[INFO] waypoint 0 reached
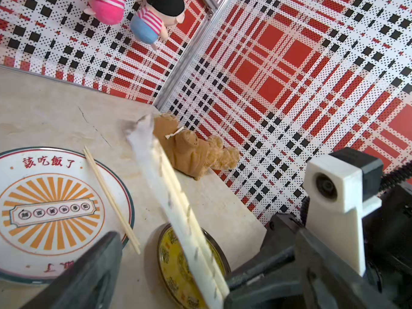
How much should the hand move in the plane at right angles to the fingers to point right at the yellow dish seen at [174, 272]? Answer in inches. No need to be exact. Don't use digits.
left two inches and down ten inches
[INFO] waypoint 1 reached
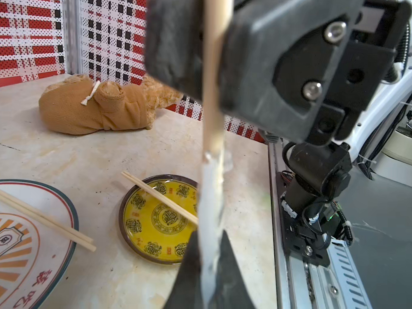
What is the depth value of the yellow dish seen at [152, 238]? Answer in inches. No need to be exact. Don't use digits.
eleven inches
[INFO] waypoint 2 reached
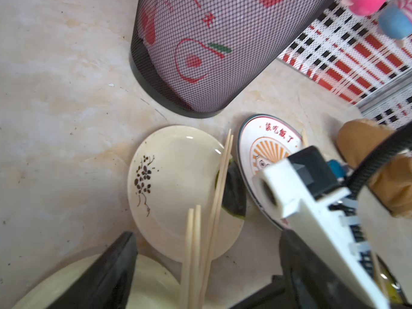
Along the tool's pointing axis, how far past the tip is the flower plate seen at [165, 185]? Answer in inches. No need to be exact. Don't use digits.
five inches
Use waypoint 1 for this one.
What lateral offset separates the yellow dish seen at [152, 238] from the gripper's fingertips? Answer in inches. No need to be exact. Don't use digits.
left three inches
